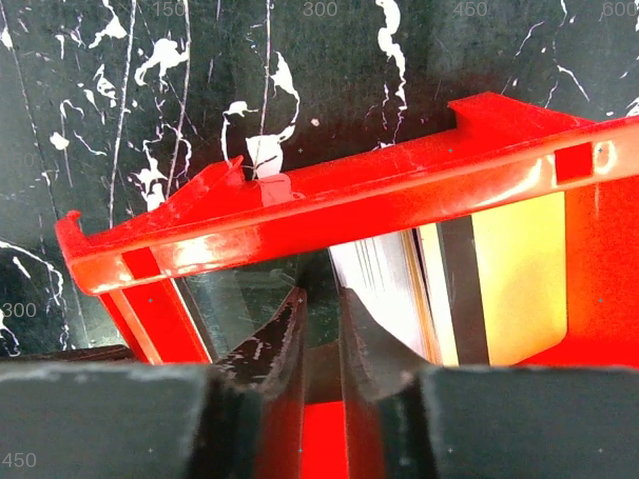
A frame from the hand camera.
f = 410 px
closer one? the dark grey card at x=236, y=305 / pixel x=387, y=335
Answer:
Pixel x=387, y=335.
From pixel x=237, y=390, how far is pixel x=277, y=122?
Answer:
About 126 mm.
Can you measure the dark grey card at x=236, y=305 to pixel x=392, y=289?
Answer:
About 70 mm.
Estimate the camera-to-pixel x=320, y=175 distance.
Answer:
About 138 mm.
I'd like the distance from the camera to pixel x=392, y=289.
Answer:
About 166 mm.
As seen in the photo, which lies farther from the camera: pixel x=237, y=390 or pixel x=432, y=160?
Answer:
Pixel x=432, y=160.
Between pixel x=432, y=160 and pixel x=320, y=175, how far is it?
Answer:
About 38 mm.
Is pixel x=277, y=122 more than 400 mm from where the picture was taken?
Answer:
No.
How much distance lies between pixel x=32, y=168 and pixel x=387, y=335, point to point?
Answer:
About 155 mm.
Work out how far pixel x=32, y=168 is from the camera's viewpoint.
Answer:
About 166 mm.
